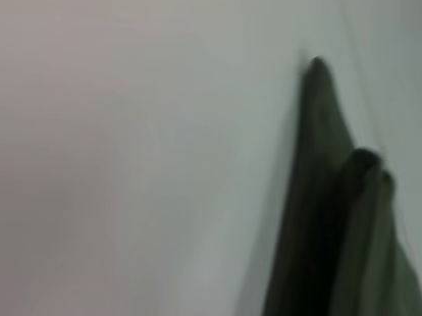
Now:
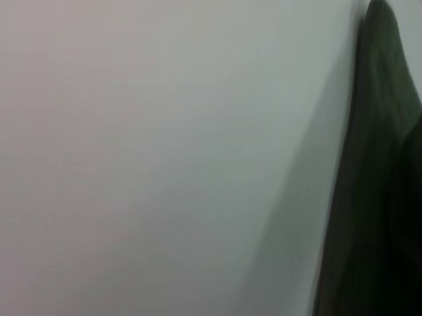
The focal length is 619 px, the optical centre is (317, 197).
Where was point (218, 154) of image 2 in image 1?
[204, 191]
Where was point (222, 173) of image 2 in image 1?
[206, 205]
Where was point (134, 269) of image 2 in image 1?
[153, 275]
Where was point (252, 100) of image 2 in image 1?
[226, 149]
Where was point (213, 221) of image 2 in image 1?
[200, 240]
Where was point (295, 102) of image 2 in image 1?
[255, 147]
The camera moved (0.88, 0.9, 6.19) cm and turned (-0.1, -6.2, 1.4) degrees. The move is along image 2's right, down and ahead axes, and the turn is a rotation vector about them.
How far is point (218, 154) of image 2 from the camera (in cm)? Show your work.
Same point in image 1: (204, 191)
Lens distortion: small
With the camera's turn undone = (204, 191) rotated by (0.1, 6.2, -1.4) degrees = (272, 192)
Disparity in x = 272 - 218 = 54 px
Pixels from centre = 272 - 317 = -45 px
Depth = (focal length · move right - pixels from centre · move ahead) / disparity = (619 · 0.88 - (-45) · 6.19) / 54 = (544.72 - (-278.55)) / 54 = 823.27 / 54 = 15.2 cm
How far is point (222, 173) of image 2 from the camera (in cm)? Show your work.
Same point in image 1: (206, 205)
Lens distortion: small
With the camera's turn undone = (206, 205) rotated by (0.1, 6.2, -1.4) degrees = (274, 206)
Disparity in x = 274 - 222 = 52 px
Pixels from centre = 274 - 317 = -43 px
Depth = (focal length · move right - pixels from centre · move ahead) / disparity = (619 · 0.88 - (-43) · 6.19) / 52 = (544.72 - (-266.17)) / 52 = 810.89 / 52 = 15.6 cm
